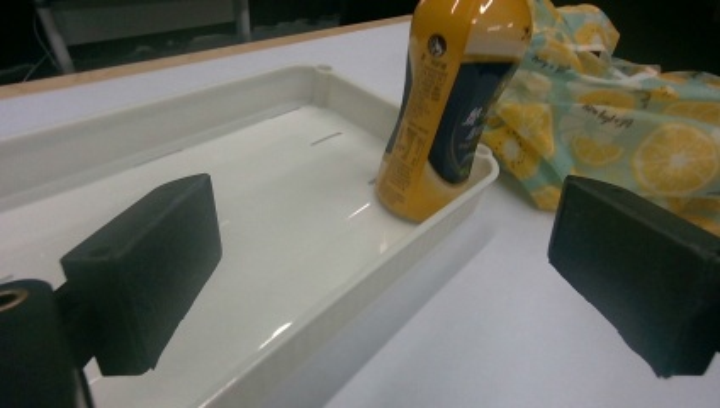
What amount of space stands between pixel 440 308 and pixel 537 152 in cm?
14.1

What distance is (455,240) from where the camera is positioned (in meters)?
0.244

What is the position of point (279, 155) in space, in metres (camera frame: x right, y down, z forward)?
(-0.063, -0.038, 0.288)

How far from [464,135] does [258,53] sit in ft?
1.089

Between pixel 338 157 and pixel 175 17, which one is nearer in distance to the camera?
pixel 338 157

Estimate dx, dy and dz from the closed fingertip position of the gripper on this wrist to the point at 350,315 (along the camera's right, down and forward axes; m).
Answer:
(-0.009, 0.060, 0.077)

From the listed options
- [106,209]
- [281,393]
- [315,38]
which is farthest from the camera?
[315,38]

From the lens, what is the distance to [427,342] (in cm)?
18.4

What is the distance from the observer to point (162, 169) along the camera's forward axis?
25.9 centimetres

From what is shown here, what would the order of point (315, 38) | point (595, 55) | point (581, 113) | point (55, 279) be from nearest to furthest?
point (55, 279) < point (581, 113) < point (595, 55) < point (315, 38)

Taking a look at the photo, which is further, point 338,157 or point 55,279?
point 338,157

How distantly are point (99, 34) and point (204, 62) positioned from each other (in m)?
1.371

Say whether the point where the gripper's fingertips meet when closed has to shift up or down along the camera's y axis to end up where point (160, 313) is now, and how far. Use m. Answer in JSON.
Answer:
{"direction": "down", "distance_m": 0.025}

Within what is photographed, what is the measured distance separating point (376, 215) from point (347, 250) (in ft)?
0.125

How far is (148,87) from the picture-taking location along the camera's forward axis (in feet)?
1.137

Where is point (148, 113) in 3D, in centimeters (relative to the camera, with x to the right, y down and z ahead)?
(-14.7, -6.4, 25.5)

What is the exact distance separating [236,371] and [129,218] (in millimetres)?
88

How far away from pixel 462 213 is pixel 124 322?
20.3 centimetres

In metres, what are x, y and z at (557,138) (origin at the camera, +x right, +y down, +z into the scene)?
(0.142, -0.047, 0.263)

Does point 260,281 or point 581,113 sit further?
point 581,113

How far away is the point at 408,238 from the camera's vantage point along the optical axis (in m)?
0.192

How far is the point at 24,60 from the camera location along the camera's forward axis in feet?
4.822

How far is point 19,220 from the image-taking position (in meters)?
0.208

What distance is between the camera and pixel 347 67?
0.444m

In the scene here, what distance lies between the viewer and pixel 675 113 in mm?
250

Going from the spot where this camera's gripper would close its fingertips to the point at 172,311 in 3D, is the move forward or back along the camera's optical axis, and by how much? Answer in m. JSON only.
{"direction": "back", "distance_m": 0.035}

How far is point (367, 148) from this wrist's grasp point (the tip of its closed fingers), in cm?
20.6
